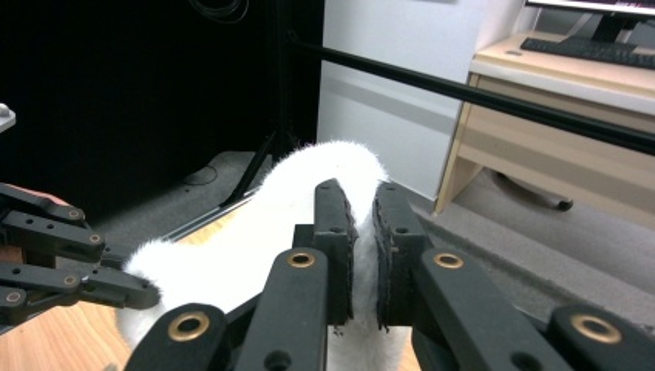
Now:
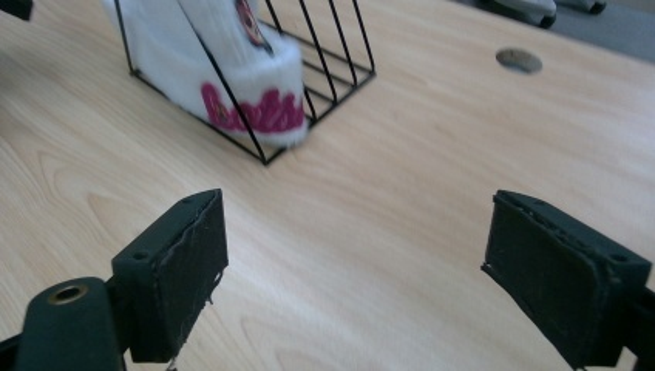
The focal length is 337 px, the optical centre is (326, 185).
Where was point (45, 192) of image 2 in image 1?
out of view
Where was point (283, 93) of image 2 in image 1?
out of view
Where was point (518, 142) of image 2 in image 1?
out of view
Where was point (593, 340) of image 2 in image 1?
on the gripper
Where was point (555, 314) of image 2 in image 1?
on the gripper
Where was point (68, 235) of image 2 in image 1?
out of view
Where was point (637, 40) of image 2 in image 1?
out of view
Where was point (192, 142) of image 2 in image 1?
out of view
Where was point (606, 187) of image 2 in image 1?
out of view
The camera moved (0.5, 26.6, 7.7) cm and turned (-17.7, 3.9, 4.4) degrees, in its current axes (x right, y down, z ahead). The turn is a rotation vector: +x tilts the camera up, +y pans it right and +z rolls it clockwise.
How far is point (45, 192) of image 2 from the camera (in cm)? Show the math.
Same point in image 1: out of view, so can't triangulate
Depth ≈ 24.6 cm
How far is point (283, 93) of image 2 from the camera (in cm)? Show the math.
Same point in image 1: out of view, so can't triangulate
Depth ≈ 24.1 cm
